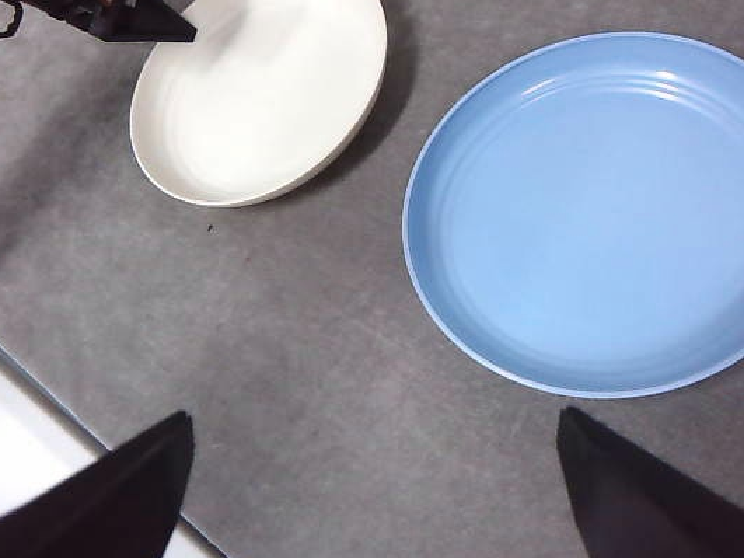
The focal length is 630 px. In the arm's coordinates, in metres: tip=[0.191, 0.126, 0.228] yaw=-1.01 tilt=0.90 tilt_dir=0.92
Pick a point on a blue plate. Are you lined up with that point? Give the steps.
Blue plate: at (612, 212)
Going straight down, the gripper lands at: (551, 525)
Offset right in the image ~ 0.050 m
Offset up in the image ~ 0.151 m
Image right, in the arm's axes = (cos(yaw), sin(yaw)) = (cos(-1.01), sin(-1.01)) = (0.532, -0.847)
Image up, in the arm's axes = (-sin(yaw), cos(yaw)) = (0.847, 0.532)
Move = offset right * image right + offset up * image up = 0.050 * (0.532, -0.847) + 0.151 * (0.847, 0.532) = (0.154, 0.038) m
New position = tip + move = (0.191, 0.126) + (0.154, 0.038) = (0.345, 0.164) m
Distance to move = sqrt(0.154**2 + 0.038**2) = 0.159 m
Lined up (within 0.02 m)? 0.159 >= 0.02, so no
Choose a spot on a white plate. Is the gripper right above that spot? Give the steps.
White plate: at (259, 77)
Going straight down, the gripper lands at: (551, 525)
Offset right in the image ~ -0.170 m
Offset up in the image ~ 0.305 m
Image right, in the arm's axes = (cos(yaw), sin(yaw)) = (cos(-1.01), sin(-1.01)) = (0.532, -0.847)
Image up, in the arm's axes = (-sin(yaw), cos(yaw)) = (0.847, 0.532)
Move = offset right * image right + offset up * image up = -0.170 * (0.532, -0.847) + 0.305 * (0.847, 0.532) = (0.168, 0.306) m
New position = tip + move = (0.191, 0.126) + (0.168, 0.306) = (0.359, 0.432) m
Distance to move = sqrt(0.168**2 + 0.306**2) = 0.349 m
Lined up (within 0.02 m)? 0.349 >= 0.02, so no
